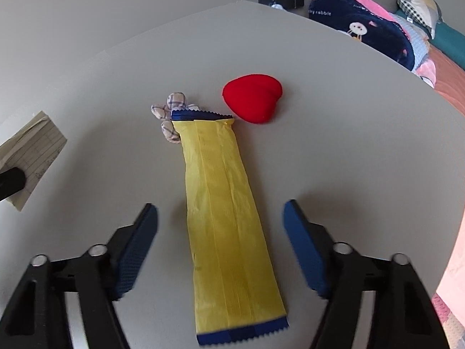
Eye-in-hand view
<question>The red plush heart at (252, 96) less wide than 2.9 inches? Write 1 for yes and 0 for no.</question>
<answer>1</answer>
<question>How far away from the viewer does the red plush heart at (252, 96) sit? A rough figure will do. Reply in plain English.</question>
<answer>About 6 inches from the camera.</answer>
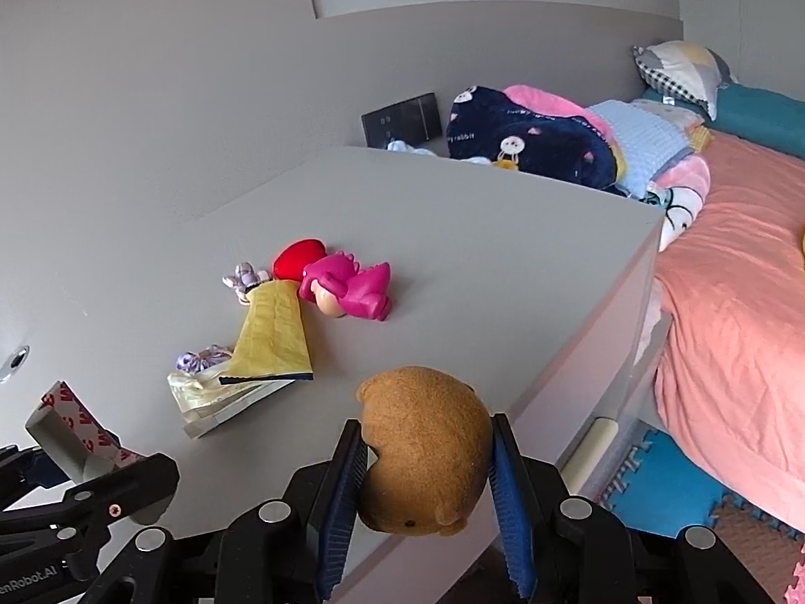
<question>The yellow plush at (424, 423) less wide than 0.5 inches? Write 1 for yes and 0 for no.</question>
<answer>0</answer>
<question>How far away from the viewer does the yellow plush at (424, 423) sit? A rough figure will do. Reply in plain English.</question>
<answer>About 4 inches from the camera.</answer>
